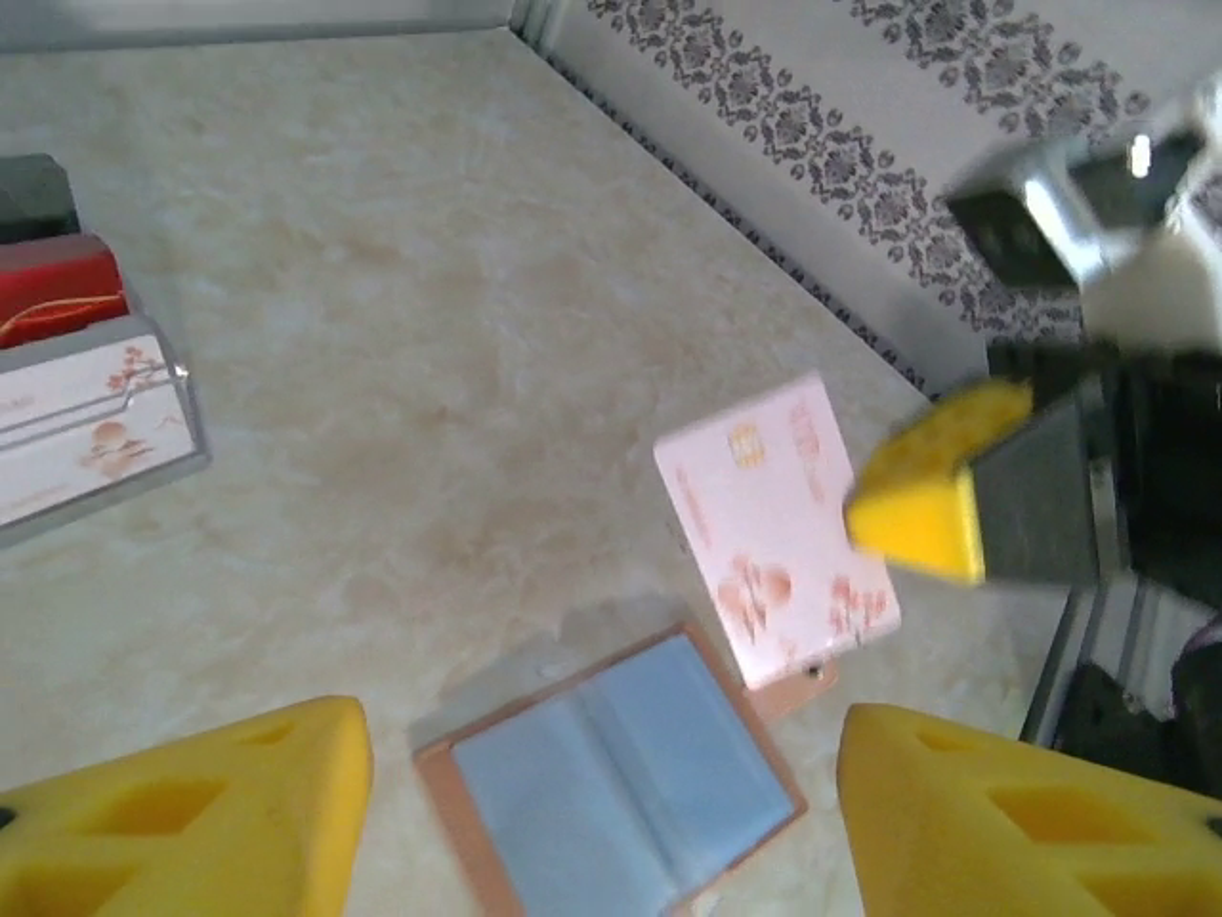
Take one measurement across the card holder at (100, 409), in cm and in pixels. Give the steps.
Physical size ≈ 7.0 cm
Edge pixels: (46, 341), (113, 503)
Size in pixels = √((113 − 46)² + (503 − 341)²) = 175 px
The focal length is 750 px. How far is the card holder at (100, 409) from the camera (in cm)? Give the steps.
Distance = focal length × physical size ÷ size in pixels = 750 × 7.0 ÷ 175 = 30.0 cm
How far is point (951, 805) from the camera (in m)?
0.067
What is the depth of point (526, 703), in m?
0.333
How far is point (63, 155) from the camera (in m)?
0.417
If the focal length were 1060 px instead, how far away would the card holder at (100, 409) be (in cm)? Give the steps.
Distance = focal length × physical size ÷ size in pixels = 1060 × 7.0 ÷ 175 = 42.4 cm
